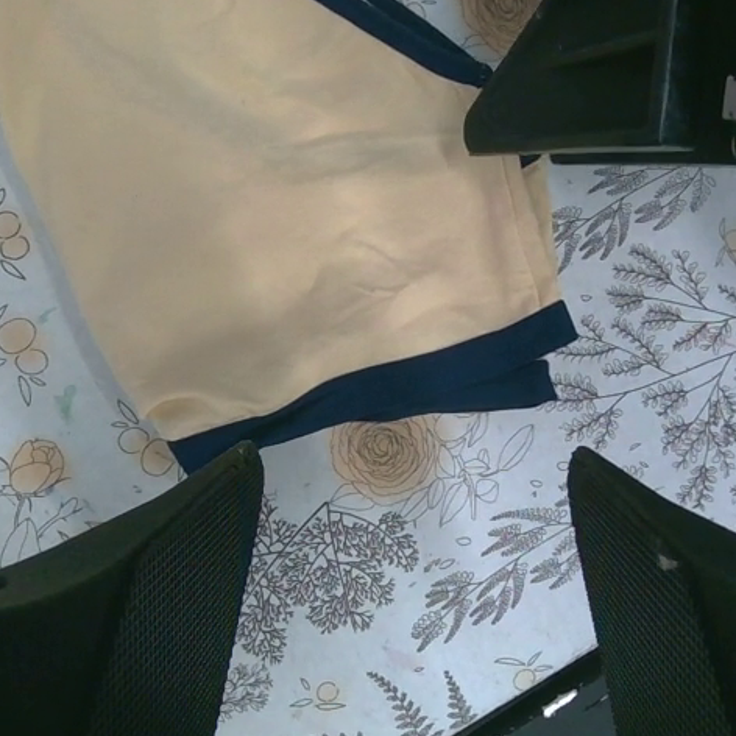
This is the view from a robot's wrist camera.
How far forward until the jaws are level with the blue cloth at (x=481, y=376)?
roughly 2.8 in
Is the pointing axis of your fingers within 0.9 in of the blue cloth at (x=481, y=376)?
no
